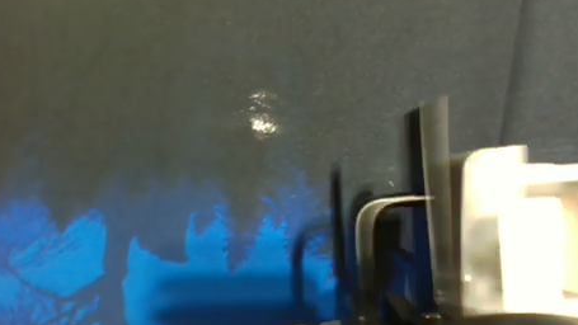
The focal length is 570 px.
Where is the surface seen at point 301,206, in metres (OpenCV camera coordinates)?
(0.008, 0.028, 0.366)

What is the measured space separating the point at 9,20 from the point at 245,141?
16.1cm

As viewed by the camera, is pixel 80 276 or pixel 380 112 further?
pixel 380 112

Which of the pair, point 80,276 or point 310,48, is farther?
point 310,48

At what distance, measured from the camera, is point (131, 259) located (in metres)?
0.35

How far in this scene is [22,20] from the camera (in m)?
0.35

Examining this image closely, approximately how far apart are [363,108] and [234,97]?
0.08 m

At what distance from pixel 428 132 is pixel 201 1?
0.17 meters

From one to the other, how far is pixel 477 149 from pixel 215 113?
17.3 centimetres

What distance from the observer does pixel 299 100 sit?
36.9 cm

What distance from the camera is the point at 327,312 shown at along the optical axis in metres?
0.36

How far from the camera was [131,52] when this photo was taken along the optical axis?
358 mm

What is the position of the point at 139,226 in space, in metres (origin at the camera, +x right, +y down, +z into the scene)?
(-0.093, 0.040, 0.353)

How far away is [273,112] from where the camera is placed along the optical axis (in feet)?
1.20

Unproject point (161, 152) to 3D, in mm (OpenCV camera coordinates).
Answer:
(-79, -6, 357)

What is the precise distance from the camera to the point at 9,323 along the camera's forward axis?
1.117 ft

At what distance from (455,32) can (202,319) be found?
247mm

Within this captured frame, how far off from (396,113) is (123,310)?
213 mm

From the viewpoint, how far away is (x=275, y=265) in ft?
1.19

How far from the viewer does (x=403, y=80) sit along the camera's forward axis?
0.38 m
